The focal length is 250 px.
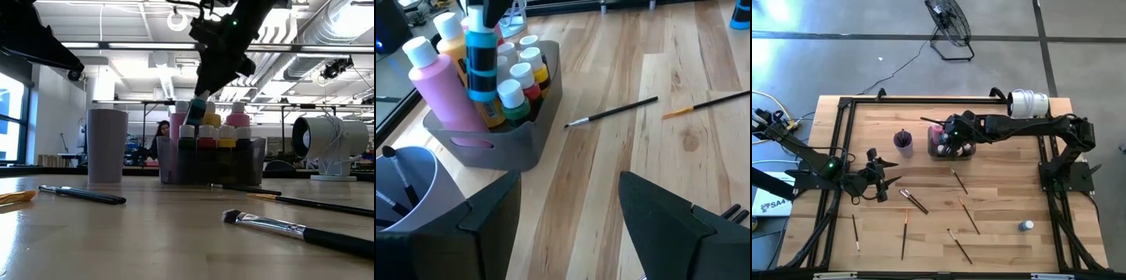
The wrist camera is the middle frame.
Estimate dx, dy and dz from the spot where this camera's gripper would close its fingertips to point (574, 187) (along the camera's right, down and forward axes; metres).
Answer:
(0.010, 0.036, 0.186)

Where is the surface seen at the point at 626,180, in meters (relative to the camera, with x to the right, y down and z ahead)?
(0.023, 0.015, 0.095)

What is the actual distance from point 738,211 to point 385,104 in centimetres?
269.4

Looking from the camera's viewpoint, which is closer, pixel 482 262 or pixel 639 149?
pixel 482 262

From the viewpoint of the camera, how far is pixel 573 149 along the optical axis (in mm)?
337

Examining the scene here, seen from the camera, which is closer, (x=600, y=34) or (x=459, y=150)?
(x=459, y=150)

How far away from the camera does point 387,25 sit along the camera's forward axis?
2922 millimetres

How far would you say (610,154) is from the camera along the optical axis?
1.052 ft

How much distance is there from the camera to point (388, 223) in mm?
188

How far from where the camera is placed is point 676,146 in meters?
0.313

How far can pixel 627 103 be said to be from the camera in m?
0.380

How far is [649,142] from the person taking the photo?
32.4 centimetres

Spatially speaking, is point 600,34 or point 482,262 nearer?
point 482,262

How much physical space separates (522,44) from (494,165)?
16.6 centimetres

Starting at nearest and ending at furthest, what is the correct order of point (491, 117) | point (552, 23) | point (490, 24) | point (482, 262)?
point (482, 262)
point (490, 24)
point (491, 117)
point (552, 23)

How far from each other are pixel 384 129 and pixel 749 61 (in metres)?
0.603

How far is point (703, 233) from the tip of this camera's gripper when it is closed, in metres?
0.058

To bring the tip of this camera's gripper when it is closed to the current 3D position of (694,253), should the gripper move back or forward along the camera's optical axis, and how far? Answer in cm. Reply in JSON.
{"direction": "back", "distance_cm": 5.0}

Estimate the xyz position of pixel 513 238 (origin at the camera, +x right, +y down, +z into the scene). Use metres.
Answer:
(-0.018, 0.037, 0.092)

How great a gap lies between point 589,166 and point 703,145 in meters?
0.137

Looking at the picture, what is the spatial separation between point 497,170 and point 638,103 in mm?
220

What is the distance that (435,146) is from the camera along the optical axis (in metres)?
0.387

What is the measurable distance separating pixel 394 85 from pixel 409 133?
2.514 meters

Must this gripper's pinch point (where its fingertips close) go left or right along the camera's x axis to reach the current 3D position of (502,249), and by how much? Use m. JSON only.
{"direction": "left", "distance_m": 0.022}

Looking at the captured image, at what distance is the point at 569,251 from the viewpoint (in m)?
0.248

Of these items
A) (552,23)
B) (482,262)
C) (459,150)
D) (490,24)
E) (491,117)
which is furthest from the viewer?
(552,23)

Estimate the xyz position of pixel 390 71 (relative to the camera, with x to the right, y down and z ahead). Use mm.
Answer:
(-1910, -768, 2669)
